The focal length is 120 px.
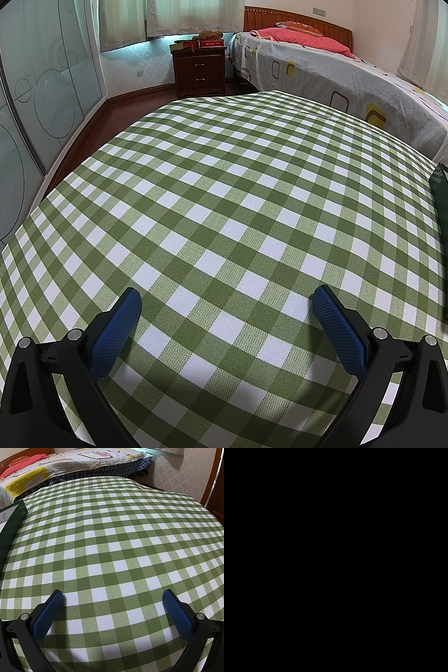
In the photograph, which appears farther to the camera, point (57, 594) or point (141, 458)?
point (141, 458)

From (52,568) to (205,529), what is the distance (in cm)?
26.9

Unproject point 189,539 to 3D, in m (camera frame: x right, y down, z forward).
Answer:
(0.123, -0.031, 0.160)

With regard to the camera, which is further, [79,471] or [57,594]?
[79,471]

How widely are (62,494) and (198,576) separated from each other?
304mm

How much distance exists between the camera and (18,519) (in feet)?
0.588

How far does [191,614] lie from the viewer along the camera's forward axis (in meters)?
0.064

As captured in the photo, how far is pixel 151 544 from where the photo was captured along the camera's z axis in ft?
0.501

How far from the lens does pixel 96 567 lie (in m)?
0.134

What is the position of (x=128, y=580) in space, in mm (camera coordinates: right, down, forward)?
(18, 22, 125)

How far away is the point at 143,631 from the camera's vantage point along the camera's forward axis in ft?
0.308

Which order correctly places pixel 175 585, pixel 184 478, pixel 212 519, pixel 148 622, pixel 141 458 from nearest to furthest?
pixel 148 622
pixel 175 585
pixel 212 519
pixel 141 458
pixel 184 478

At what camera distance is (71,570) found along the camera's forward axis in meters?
0.132

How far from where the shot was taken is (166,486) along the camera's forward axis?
1.187m

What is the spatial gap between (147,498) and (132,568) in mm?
185

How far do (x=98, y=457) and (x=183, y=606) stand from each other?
937mm

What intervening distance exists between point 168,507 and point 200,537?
0.304ft

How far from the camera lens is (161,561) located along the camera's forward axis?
138 millimetres

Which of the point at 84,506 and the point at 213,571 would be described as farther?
the point at 84,506

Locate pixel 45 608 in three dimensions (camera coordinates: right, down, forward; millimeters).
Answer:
(-50, 37, 76)

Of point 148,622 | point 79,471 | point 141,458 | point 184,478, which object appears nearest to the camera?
point 148,622

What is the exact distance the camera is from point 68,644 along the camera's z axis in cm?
8.6

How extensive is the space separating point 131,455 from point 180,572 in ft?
3.922
